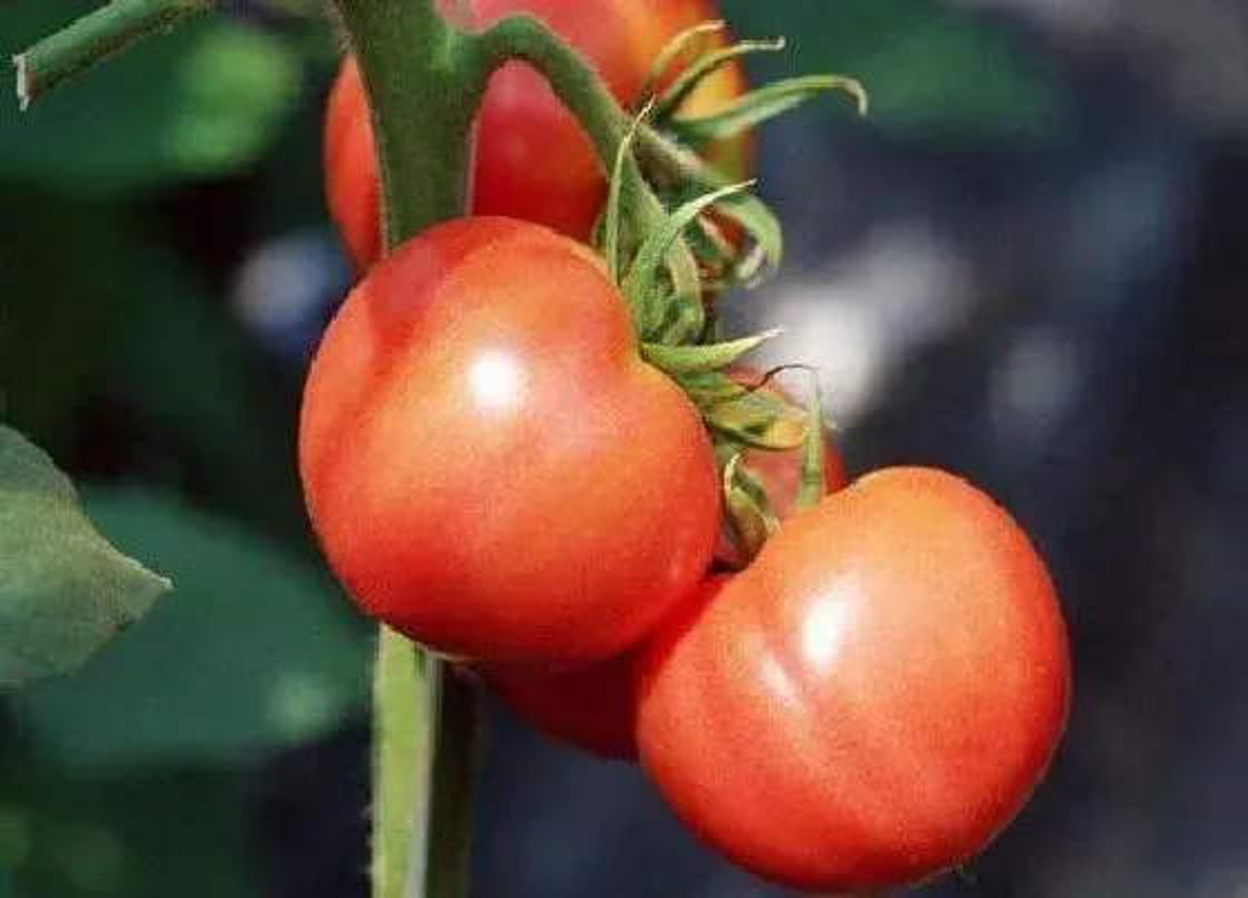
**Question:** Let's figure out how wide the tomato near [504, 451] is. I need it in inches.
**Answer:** approx. 2.6 inches

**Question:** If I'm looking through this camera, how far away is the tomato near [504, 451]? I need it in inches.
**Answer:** approx. 22.9 inches

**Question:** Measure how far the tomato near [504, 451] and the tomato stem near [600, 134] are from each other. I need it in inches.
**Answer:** approx. 2.4 inches

